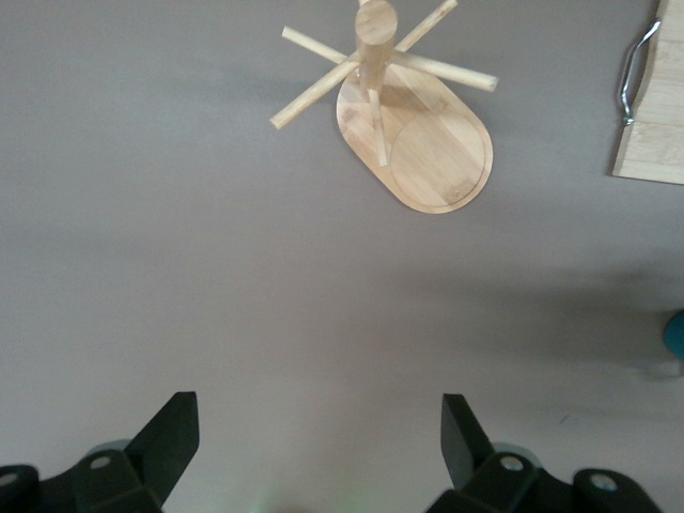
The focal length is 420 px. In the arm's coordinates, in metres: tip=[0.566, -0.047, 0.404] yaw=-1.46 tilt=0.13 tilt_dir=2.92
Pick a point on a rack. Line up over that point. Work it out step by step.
Rack: at (439, 150)
Where the gripper would land: (350, 245)
Offset right in the picture ≈ 0.115 m
Offset up in the picture ≈ 0.121 m
Picture right, in the arm's axes = (cos(yaw), sin(yaw)) = (cos(-1.46), sin(-1.46)) = (0.111, -0.994)
Picture up, in the arm's axes = (-sin(yaw), cos(yaw)) = (0.994, 0.111)
Move = offset right * picture right + offset up * picture up = 0.115 * (0.111, -0.994) + 0.121 * (0.994, 0.111) = (0.133, -0.101) m
Goal = tip + move = (0.566, -0.047) + (0.133, -0.101) = (0.699, -0.148) m
Distance to move = sqrt(0.133^2 + (-0.101)^2) = 0.167 m
Lined up before moving (within 0.02 m)? 0.167 >= 0.02, so no
